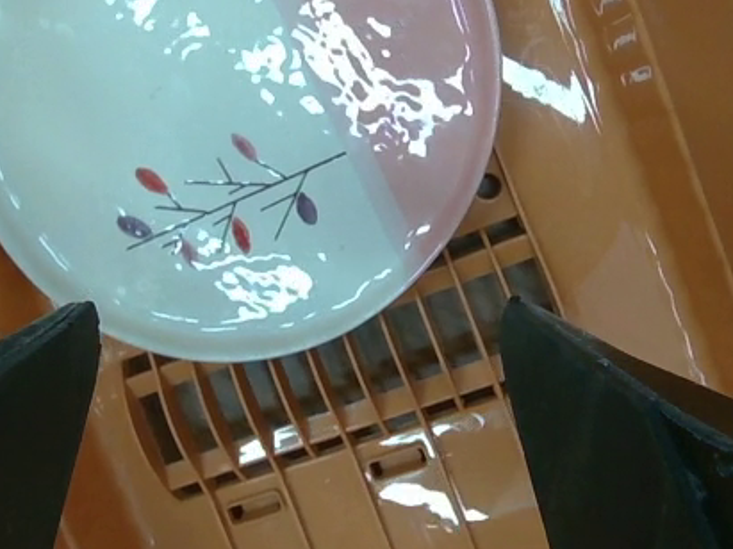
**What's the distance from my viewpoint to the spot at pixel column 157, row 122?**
Approximately 0.258 m

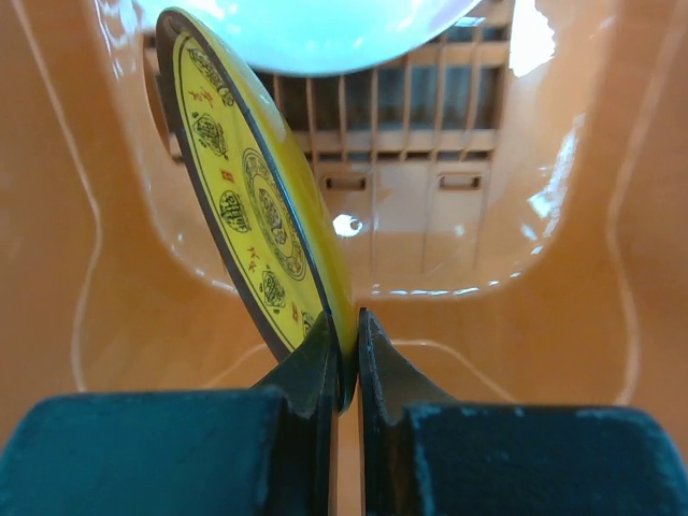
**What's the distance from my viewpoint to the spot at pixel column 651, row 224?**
Approximately 0.175 m

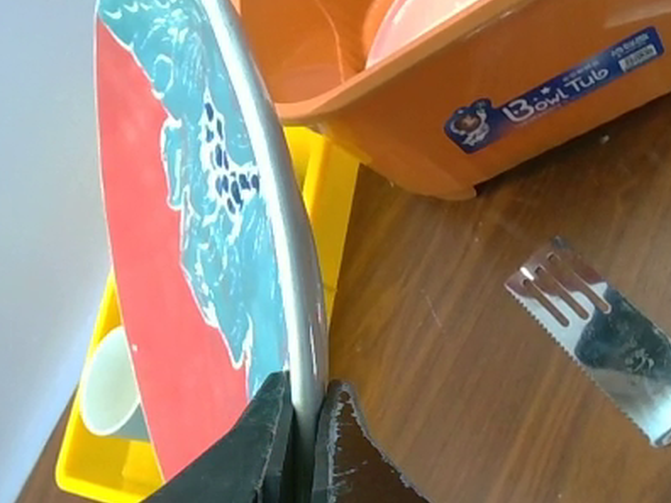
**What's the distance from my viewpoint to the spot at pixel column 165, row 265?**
Approximately 0.270 m

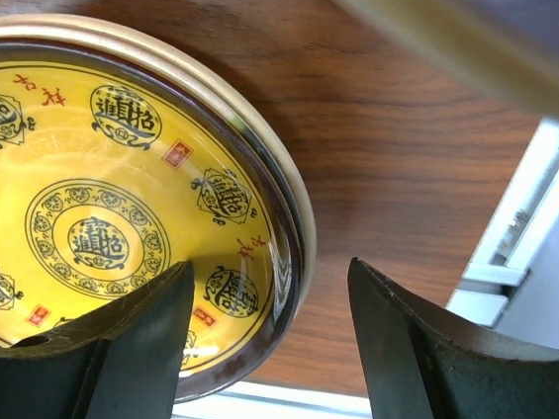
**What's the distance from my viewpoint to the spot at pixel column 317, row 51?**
Approximately 0.127 m

